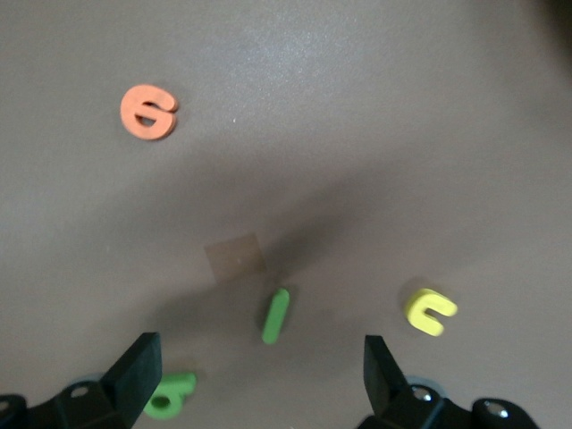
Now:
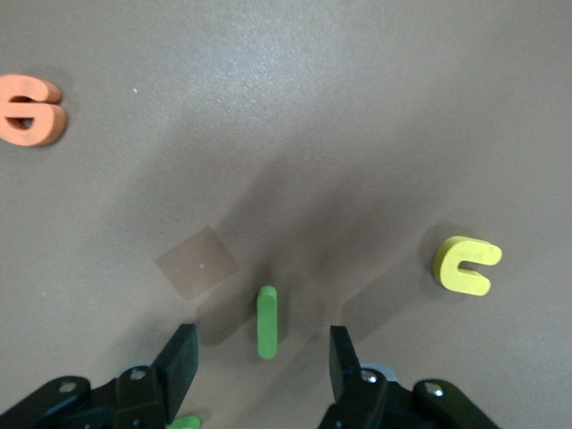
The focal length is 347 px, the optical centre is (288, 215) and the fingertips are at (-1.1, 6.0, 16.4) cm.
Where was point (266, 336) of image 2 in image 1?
[271, 326]
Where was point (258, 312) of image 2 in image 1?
[271, 307]
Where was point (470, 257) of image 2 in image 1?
[434, 307]
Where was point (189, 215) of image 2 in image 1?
[242, 221]
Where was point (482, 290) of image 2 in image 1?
[435, 332]
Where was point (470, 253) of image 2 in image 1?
[434, 303]
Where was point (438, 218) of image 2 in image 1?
[419, 273]
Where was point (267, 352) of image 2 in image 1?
[269, 339]
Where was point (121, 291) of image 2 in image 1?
[169, 264]
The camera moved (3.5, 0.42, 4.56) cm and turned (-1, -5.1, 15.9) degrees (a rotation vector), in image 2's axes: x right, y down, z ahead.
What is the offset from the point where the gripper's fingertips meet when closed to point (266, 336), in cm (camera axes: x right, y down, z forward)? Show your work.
In image 1: (271, 326)
Lens distortion: small
Without the rotation = (271, 326) rotated by (1, 5.1, -15.9) degrees = (332, 316)
Shift in x = 332 - 266 = 66 px
Pixels from centre = 332 - 288 = 44 px
Depth = (focal length * move right - pixels from centre * move ahead) / shift = (347 * 3.5 - 44 * 4.56) / 66 = (1214.5 - 200.64) / 66 = 1013.86 / 66 = 15.4 cm
Right of the camera = (x - centre x) * depth / focal length = (266 - 288) * 15.4 / 347 = -1.0 cm
Down from the camera = (y - centre y) * depth / focal length = (336 - 215) * 15.4 / 347 = 5.4 cm
From the fingertips = (right, down, depth) - fingertips = (-1.0, 5.4, 15.4) - (-1.1, 6.0, 16.4) = (0.1, -0.6, -1.0) cm
Between the fingers? yes
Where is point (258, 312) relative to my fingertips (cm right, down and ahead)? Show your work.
In image 1: (271, 307)
Lens distortion: small
Without the rotation = (271, 307) rotated by (1, 5.1, -15.9) degrees = (327, 298)
Shift in x = 327 - 258 = 69 px
Pixels from centre = 327 - 288 = 39 px
Depth = (focal length * move right - pixels from centre * move ahead) / shift = (347 * 3.5 - 39 * 4.56) / 69 = (1214.5 - 177.84) / 69 = 1036.66 / 69 = 15.0 cm
Right of the camera = (x - centre x) * depth / focal length = (258 - 288) * 15.0 / 347 = -1.3 cm
Down from the camera = (y - centre y) * depth / focal length = (312 - 215) * 15.0 / 347 = 4.2 cm
From the fingertips = (right, down, depth) - fingertips = (-1.3, 4.2, 15.0) - (-1.1, 6.0, 16.4) = (-0.2, -1.8, -1.4) cm
Between the fingers? no
